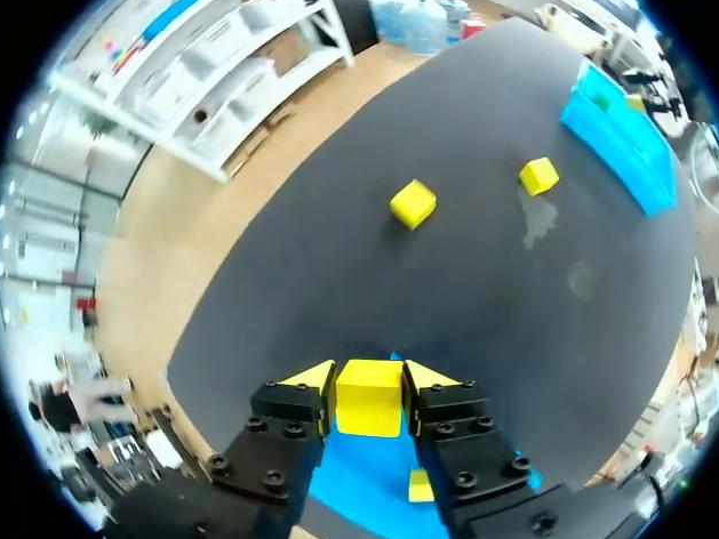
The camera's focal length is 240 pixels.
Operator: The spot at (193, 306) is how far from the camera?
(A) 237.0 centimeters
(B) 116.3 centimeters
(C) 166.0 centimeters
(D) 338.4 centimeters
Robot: (B) 116.3 centimeters
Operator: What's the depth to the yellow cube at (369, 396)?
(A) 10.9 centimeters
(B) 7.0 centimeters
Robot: (A) 10.9 centimeters
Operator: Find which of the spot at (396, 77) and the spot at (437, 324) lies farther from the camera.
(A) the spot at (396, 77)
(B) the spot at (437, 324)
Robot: (A) the spot at (396, 77)
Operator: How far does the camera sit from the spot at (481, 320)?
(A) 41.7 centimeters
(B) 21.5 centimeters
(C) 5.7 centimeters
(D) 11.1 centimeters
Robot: (B) 21.5 centimeters
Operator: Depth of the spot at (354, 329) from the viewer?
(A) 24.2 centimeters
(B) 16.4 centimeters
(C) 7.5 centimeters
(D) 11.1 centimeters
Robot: (A) 24.2 centimeters
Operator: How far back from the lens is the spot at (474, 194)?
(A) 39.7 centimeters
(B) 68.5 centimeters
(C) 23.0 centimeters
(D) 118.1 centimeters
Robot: (C) 23.0 centimeters
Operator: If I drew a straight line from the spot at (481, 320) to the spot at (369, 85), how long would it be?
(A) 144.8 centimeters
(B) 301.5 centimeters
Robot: (A) 144.8 centimeters
